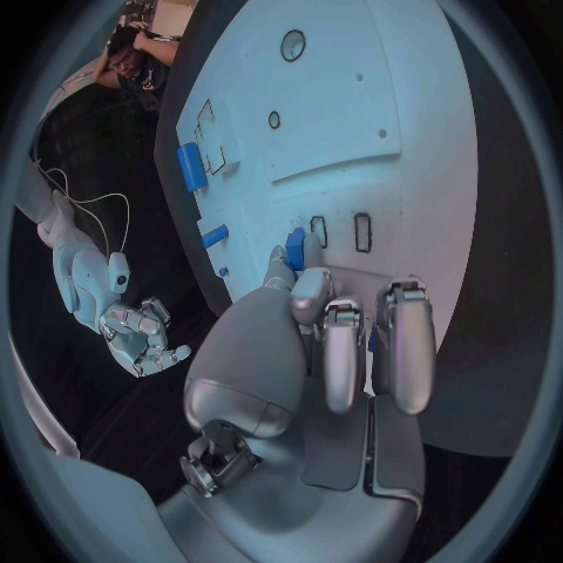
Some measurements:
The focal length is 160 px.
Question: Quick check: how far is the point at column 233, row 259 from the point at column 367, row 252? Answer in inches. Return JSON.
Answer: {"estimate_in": 7.3}

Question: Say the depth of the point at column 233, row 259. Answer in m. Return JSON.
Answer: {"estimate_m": 0.234}

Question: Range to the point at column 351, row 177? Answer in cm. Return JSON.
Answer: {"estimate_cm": 9.9}

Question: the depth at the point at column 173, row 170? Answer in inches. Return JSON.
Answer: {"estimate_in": 11.8}

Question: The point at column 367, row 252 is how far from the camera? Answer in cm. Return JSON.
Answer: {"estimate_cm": 10.9}

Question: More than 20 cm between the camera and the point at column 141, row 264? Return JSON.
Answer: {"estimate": true}

